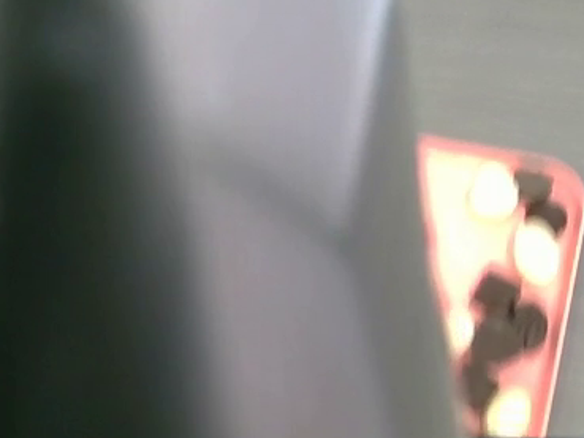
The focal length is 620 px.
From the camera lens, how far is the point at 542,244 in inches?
16.16

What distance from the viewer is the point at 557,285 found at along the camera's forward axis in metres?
0.405

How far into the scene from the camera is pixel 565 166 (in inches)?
17.80

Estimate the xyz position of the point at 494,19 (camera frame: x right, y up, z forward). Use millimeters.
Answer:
(167, 164, 525)

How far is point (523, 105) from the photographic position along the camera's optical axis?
48.2cm

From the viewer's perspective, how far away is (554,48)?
0.501m

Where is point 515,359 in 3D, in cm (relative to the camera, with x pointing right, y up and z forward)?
(13.9, -8.8, 37.9)

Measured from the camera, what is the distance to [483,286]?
409 millimetres

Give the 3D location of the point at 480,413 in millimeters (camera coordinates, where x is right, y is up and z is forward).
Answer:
(116, -119, 372)

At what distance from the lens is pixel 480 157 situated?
1.533 ft

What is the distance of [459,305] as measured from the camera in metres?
0.414

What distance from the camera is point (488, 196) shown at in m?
0.434
